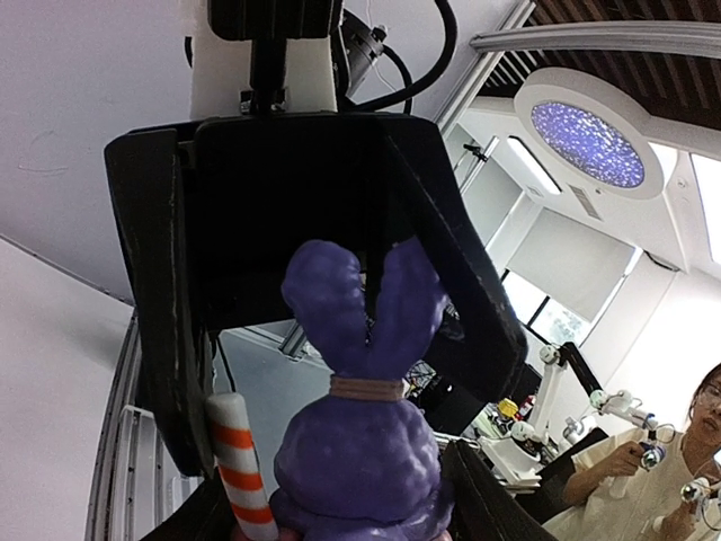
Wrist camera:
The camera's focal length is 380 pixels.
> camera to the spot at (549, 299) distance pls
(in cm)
450.7
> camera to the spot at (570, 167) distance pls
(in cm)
303.0
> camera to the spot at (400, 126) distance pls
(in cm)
10.5
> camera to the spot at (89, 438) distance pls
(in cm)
31.3
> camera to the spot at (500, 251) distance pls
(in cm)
506.8
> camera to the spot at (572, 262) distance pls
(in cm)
436.9
